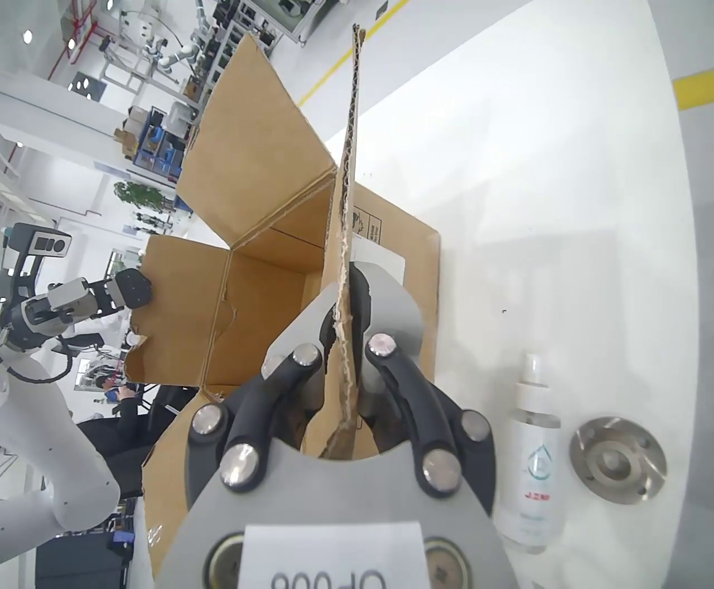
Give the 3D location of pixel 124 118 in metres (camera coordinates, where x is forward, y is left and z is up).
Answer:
(4.723, 4.155, 3.180)

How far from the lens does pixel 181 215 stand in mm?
5745

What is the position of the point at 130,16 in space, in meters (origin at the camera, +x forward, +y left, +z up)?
(4.326, 3.957, 5.012)

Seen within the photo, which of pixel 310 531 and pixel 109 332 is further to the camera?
pixel 109 332

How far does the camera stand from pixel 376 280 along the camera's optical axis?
0.11 m

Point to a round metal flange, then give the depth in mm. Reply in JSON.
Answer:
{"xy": [618, 460], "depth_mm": 152}

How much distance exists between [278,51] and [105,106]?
11.329 ft

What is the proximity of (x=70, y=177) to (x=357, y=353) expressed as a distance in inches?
302.58

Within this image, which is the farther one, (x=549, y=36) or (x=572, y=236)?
(x=549, y=36)

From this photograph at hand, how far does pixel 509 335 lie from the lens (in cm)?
24.0

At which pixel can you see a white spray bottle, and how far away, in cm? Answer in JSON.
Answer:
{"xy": [532, 447], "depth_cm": 18.4}

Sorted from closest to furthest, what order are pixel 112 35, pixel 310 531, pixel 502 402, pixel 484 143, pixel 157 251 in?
1. pixel 310 531
2. pixel 502 402
3. pixel 484 143
4. pixel 157 251
5. pixel 112 35

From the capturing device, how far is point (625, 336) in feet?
0.58

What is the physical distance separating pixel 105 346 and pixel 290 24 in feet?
12.35

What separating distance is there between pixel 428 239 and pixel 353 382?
0.23 meters

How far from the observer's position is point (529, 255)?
24.0 cm

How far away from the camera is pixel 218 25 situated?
3.97 metres

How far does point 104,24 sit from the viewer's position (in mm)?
4457

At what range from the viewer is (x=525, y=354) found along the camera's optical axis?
8.91 inches
